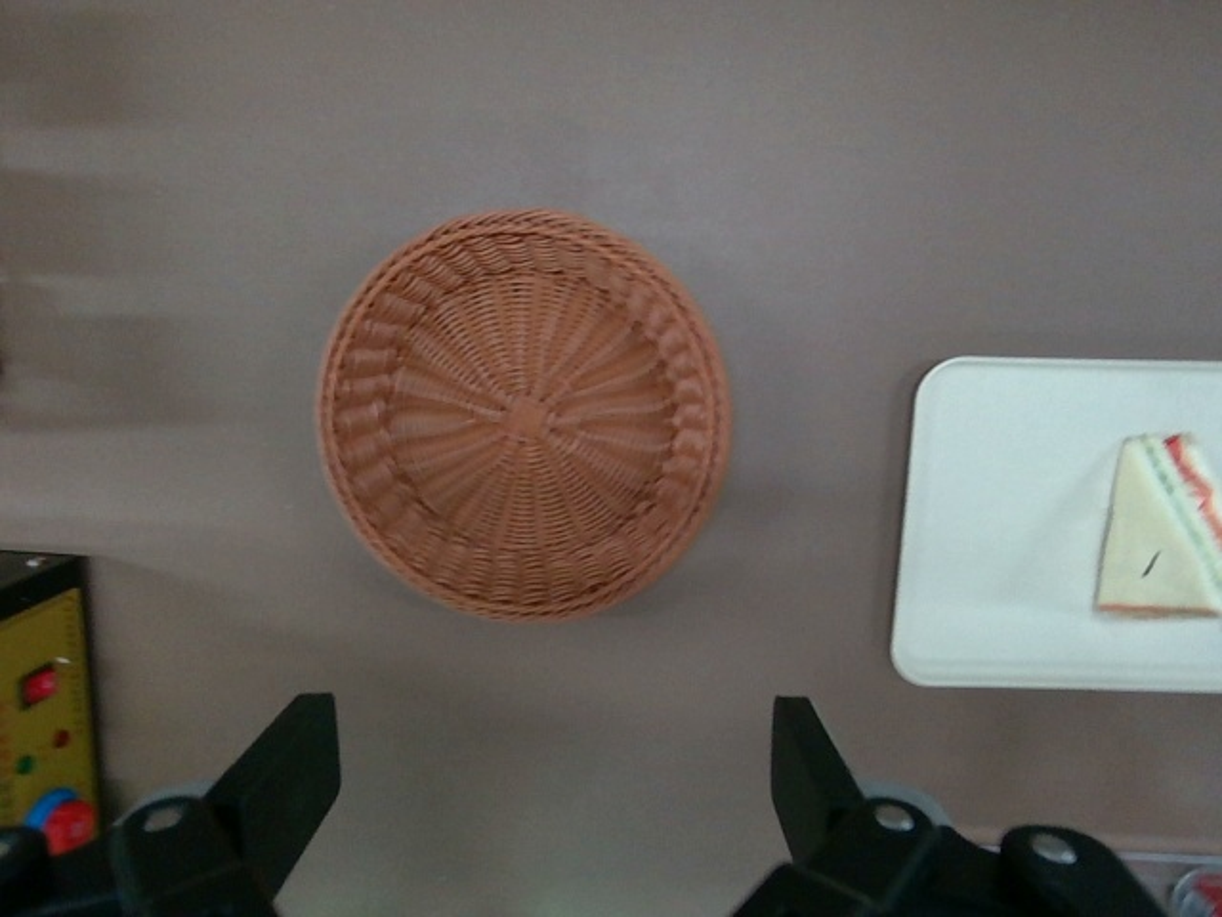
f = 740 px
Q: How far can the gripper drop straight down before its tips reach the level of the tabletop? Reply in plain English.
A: I'd estimate 42.4cm.
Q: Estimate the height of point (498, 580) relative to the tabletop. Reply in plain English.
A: It's 3.4cm up.
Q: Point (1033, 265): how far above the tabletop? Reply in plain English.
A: Its height is 0.0cm.
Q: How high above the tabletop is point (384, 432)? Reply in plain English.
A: It's 1.6cm up.
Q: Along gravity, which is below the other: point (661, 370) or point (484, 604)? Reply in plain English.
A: Point (661, 370) is lower.
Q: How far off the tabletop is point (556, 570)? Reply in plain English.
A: Its height is 2.8cm.
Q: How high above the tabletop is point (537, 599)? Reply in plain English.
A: Its height is 4.7cm.
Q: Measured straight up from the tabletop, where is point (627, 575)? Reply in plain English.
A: It's 5.3cm up.
